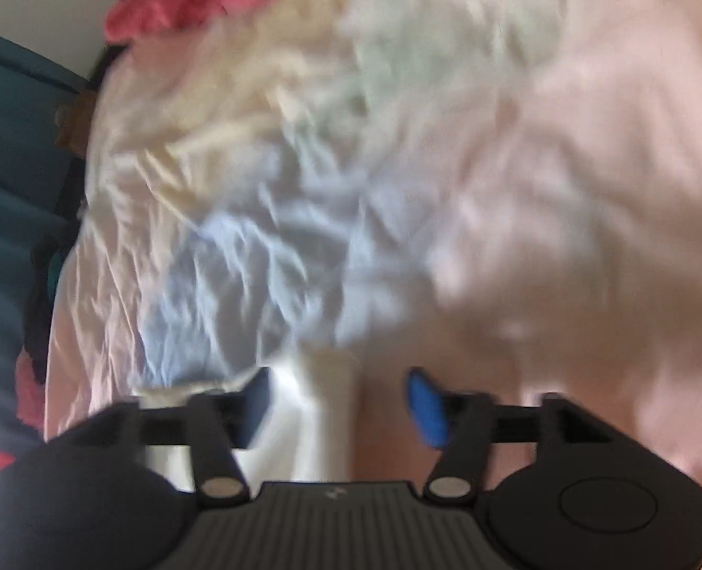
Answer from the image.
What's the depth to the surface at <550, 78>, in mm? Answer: 171 millimetres
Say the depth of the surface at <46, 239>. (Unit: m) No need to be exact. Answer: 1.10 metres
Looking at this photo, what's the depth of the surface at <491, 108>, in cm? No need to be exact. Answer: 19 centimetres
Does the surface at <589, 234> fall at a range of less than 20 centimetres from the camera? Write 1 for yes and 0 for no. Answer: 1
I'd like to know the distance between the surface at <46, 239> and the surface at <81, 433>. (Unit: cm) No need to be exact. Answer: 149 centimetres
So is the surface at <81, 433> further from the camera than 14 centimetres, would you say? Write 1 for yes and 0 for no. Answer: 0
